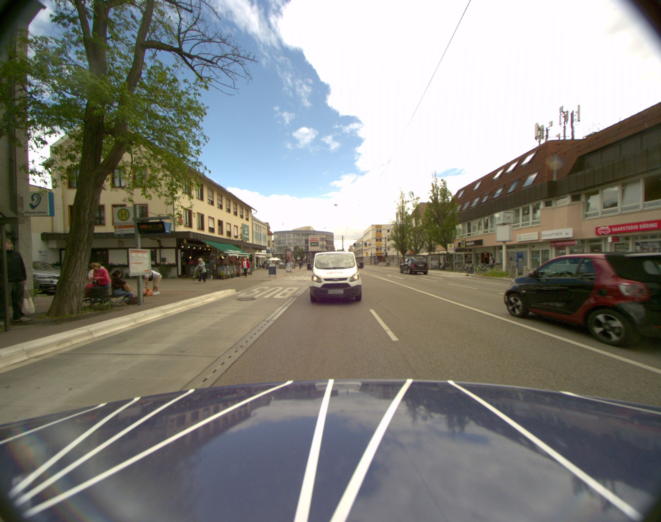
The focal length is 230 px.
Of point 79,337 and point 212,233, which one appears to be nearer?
point 79,337

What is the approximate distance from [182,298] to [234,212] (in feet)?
75.0

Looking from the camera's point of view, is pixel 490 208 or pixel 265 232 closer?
pixel 490 208

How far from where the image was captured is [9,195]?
7.47 meters

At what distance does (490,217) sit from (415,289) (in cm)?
2473

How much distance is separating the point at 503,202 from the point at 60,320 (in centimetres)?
3506

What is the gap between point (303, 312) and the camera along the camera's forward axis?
7757 millimetres

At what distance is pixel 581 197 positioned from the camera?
65.4 ft

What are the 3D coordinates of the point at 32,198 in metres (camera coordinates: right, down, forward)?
(-9.88, -2.15, 7.66)

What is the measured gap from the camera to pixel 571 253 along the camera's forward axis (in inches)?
824

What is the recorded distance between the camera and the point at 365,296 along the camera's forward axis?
10.7 meters

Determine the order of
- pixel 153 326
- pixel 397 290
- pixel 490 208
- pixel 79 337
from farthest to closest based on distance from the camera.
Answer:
pixel 490 208 > pixel 397 290 > pixel 153 326 > pixel 79 337

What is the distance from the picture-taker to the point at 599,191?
18493mm

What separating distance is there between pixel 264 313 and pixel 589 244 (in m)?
27.5

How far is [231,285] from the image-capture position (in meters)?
15.8

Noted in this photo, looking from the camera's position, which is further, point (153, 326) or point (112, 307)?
point (112, 307)

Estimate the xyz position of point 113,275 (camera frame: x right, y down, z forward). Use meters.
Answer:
(-7.32, 0.40, 7.78)

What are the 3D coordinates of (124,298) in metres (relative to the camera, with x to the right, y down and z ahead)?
(-7.07, 1.20, 7.93)

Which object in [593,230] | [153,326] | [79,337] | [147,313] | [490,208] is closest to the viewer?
[79,337]

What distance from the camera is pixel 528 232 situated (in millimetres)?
23867

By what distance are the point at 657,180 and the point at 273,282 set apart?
94.0 ft

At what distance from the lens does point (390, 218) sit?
170 ft

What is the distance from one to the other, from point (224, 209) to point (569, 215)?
34.4 m
